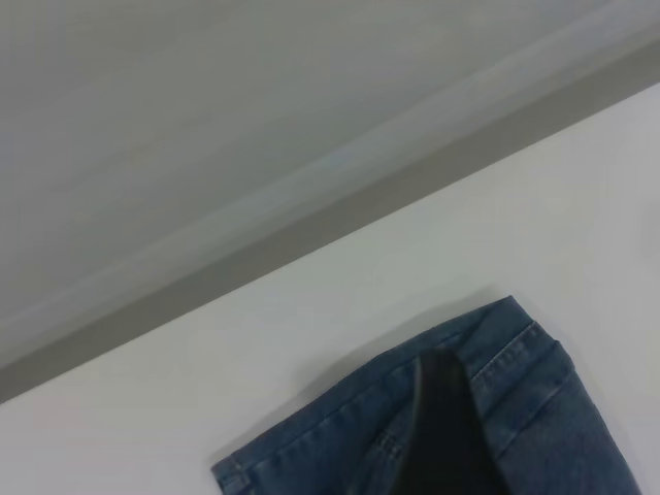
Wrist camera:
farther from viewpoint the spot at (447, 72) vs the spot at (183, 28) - the spot at (447, 72)
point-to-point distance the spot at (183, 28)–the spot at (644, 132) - 40.0 centimetres
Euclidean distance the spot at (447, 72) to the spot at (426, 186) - 9.8 centimetres
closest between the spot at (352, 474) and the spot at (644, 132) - the spot at (352, 474)
